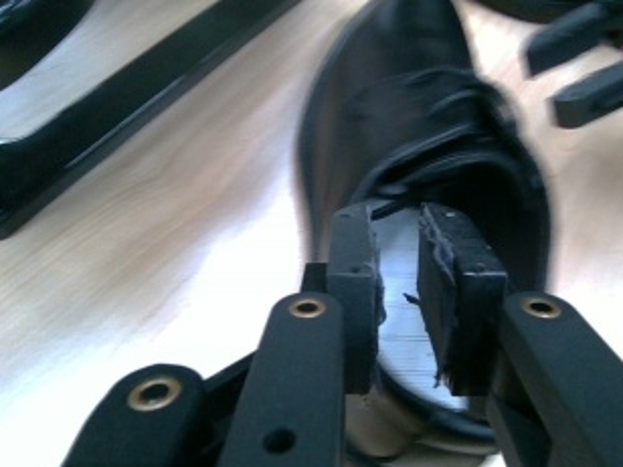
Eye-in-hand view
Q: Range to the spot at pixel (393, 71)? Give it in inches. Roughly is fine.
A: 7
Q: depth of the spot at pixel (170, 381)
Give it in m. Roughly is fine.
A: 0.06
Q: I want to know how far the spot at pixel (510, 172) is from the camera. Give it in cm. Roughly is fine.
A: 14
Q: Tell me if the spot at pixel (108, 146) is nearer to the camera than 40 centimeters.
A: Yes
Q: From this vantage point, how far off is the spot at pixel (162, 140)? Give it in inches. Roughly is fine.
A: 10
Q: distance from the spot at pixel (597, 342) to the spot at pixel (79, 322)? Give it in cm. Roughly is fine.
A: 21
